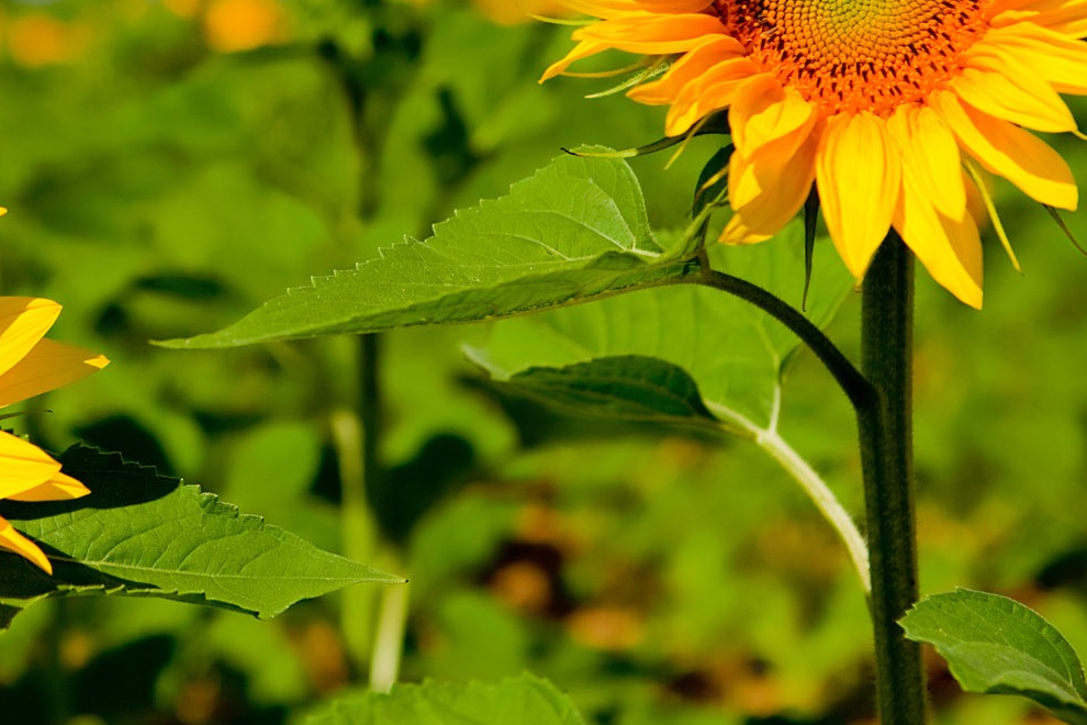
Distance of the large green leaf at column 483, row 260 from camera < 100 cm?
yes
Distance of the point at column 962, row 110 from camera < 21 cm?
no
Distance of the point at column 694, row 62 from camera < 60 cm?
yes
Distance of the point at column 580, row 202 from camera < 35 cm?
no
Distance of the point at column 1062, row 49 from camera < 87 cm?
yes
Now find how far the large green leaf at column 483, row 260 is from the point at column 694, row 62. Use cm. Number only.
6.6
